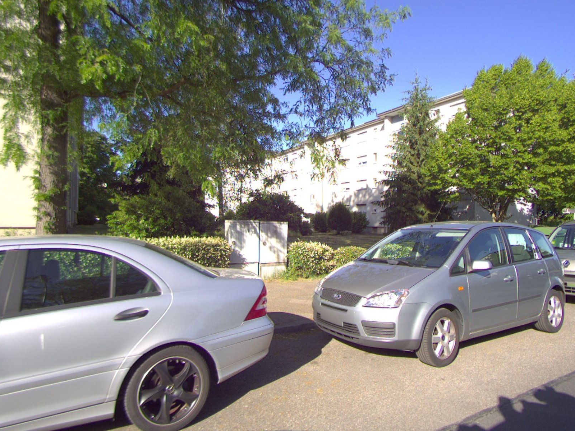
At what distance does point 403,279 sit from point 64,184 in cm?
980

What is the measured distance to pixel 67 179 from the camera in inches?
390

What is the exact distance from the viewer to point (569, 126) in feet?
55.4

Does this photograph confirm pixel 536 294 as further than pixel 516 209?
No

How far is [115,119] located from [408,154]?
24926mm

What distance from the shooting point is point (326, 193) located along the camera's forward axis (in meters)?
46.1

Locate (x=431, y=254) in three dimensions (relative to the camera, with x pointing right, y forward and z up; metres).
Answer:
(2.35, 5.78, -0.61)

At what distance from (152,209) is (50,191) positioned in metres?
6.24

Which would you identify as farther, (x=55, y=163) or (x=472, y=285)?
(x=55, y=163)

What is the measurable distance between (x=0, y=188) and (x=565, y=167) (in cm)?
2755

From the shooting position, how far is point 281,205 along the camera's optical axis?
29.6 m

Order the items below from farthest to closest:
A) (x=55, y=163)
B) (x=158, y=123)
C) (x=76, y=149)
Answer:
(x=76, y=149)
(x=55, y=163)
(x=158, y=123)

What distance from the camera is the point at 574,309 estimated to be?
677 centimetres

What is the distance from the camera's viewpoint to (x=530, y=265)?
16.6 feet

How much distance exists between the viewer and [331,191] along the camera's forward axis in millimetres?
45317

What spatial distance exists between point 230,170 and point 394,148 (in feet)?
44.6

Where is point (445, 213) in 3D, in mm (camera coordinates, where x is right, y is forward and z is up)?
(11792, 26496, 142)

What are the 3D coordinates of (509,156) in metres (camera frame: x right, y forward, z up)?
(11.54, 18.42, 2.96)

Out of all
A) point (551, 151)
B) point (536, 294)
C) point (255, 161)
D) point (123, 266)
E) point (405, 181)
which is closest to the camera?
point (123, 266)

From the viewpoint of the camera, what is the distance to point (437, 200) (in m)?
27.2

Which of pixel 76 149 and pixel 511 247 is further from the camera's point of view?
pixel 76 149

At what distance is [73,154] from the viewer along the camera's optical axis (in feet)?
45.6

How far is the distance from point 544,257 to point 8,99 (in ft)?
24.7
